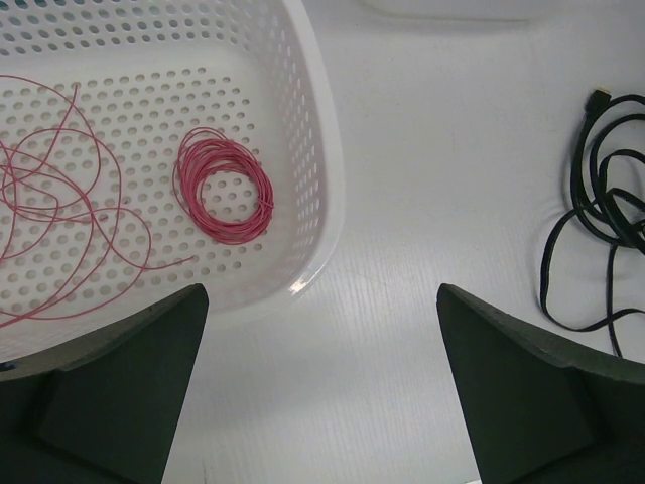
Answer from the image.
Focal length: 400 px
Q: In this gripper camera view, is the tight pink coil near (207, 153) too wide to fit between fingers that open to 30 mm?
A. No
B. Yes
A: B.
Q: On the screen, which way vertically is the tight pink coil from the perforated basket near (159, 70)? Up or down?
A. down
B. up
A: A.
